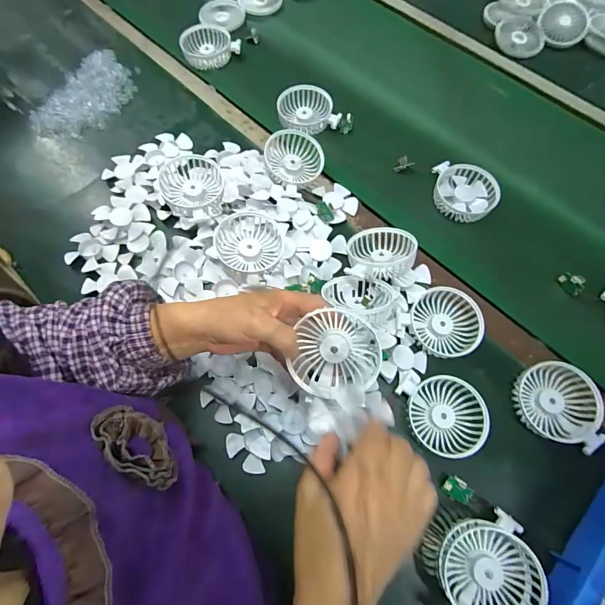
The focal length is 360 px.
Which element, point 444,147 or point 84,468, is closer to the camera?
point 84,468

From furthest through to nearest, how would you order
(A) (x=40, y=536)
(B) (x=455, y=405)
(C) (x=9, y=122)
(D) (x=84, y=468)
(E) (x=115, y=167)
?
(C) (x=9, y=122), (E) (x=115, y=167), (B) (x=455, y=405), (D) (x=84, y=468), (A) (x=40, y=536)

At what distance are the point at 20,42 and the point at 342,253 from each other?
0.759m

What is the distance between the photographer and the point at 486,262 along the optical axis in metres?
0.576

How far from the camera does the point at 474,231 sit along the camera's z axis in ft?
1.917

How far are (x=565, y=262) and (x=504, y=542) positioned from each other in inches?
15.42

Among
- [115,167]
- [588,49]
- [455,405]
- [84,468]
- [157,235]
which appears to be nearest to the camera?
[84,468]

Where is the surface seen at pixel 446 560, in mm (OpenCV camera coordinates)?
(146, 262, 361)

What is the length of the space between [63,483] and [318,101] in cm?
64.0

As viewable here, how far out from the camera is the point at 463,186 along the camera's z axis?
1.821 ft

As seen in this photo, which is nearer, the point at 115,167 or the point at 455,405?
the point at 455,405

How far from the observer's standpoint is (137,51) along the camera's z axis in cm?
68.3

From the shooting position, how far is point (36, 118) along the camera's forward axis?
0.616 metres

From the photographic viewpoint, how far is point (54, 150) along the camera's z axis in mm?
605

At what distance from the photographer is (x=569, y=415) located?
43.2 cm

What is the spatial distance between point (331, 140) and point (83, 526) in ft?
1.996

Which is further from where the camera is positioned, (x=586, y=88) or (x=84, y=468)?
(x=586, y=88)

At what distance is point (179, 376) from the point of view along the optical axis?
378 millimetres

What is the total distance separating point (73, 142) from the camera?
60.4 centimetres

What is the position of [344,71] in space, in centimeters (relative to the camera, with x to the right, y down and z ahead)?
(8.1, -44.4, 69.6)

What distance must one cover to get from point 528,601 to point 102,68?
0.968m

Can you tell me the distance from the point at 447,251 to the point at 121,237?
50.5 centimetres

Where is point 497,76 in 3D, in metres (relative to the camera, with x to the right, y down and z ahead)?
(0.365, -0.424, 0.681)
